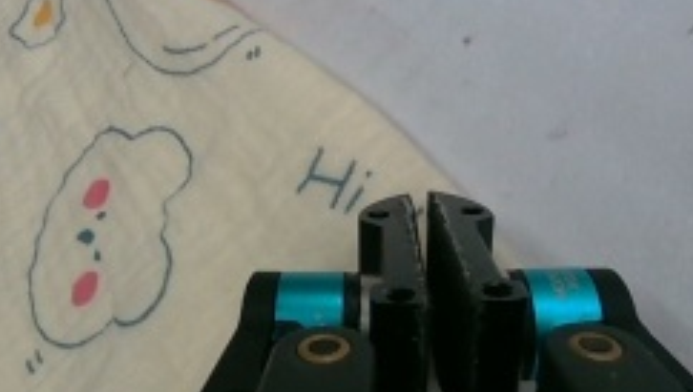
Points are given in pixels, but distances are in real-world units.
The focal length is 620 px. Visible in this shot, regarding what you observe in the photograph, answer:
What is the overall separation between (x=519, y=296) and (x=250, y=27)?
0.118 m

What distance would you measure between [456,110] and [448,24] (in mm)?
24

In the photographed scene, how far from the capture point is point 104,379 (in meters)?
0.131

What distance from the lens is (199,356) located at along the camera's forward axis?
0.118 metres

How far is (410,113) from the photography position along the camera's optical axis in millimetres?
132

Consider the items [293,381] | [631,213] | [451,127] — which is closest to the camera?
[293,381]

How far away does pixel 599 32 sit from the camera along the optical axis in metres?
0.123

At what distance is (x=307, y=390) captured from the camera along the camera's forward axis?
0.203ft

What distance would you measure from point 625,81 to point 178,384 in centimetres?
10.1

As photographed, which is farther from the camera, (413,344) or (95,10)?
(95,10)

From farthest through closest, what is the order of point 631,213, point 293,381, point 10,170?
point 10,170 > point 631,213 > point 293,381

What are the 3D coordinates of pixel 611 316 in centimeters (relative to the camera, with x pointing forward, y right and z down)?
(7.6, 3.3, 1.5)

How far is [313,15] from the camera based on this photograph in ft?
0.523

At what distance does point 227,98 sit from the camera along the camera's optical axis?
0.156 metres

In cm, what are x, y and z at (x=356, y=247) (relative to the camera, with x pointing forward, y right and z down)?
(10.4, 0.2, 0.9)

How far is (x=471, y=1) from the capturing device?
0.140m

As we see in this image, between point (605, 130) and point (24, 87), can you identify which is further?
point (24, 87)

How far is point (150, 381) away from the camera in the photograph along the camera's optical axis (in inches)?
4.95

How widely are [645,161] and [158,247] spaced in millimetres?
102

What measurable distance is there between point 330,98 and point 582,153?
2.24 inches

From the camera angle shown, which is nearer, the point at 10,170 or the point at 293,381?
the point at 293,381

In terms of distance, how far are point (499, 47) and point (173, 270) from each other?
85 mm

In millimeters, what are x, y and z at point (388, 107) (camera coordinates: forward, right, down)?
(135, 9, -19)
